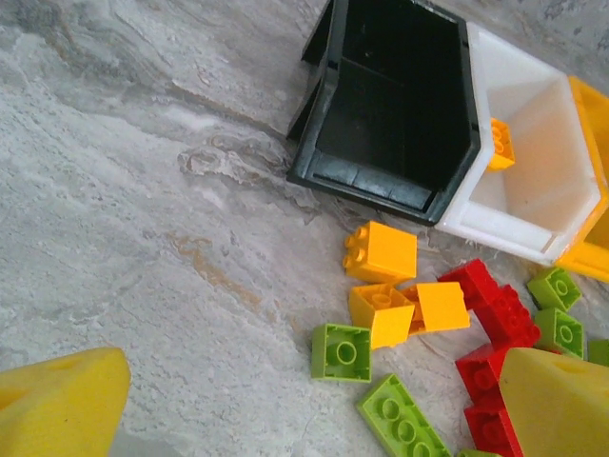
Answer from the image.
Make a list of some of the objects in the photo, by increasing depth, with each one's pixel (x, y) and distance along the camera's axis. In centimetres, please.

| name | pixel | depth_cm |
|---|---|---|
| green toy brick | [340, 352] | 23.2 |
| green toy brick | [388, 408] | 23.4 |
| red toy brick | [492, 429] | 24.3 |
| orange toy brick | [381, 308] | 24.5 |
| orange toy brick | [378, 252] | 24.8 |
| orange toy brick | [439, 307] | 25.1 |
| red toy brick | [480, 370] | 25.9 |
| red toy brick | [480, 288] | 27.2 |
| red toy brick | [506, 320] | 28.4 |
| green toy brick | [562, 333] | 30.7 |
| green toy brick | [555, 288] | 32.0 |
| black plastic bin | [387, 121] | 34.5 |
| white plastic bin | [532, 209] | 35.0 |
| orange toy brick | [503, 157] | 35.1 |

